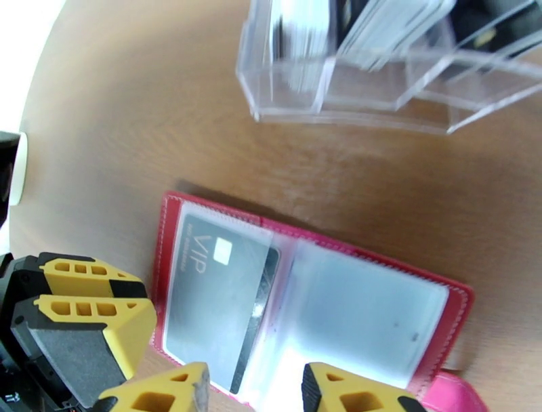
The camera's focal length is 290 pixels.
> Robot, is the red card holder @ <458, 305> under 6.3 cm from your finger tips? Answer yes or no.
no
